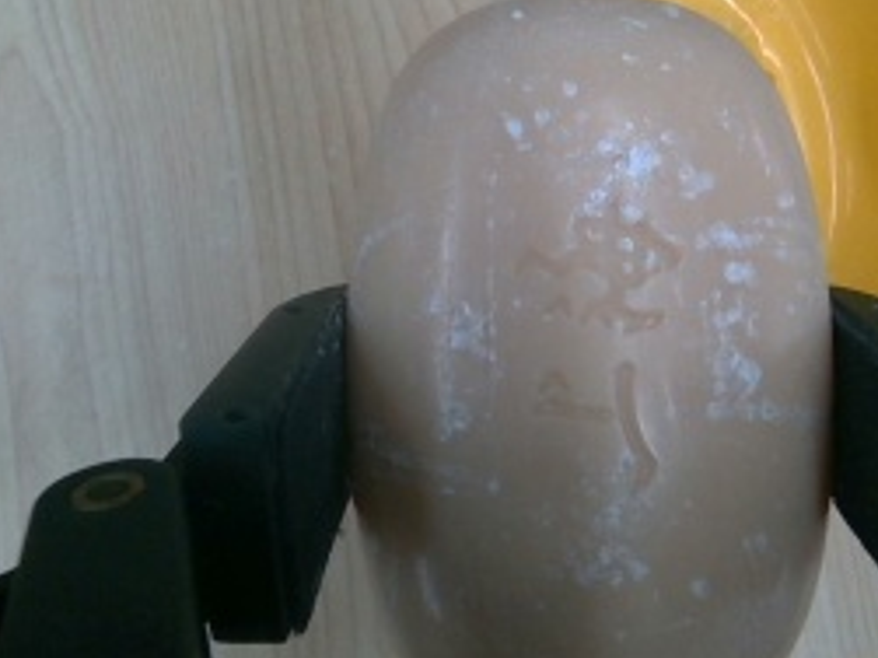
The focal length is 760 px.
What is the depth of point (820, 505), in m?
0.086
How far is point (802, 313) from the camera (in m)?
0.084
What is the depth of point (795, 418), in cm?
8.3
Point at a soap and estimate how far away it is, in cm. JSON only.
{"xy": [589, 362], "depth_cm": 7.6}
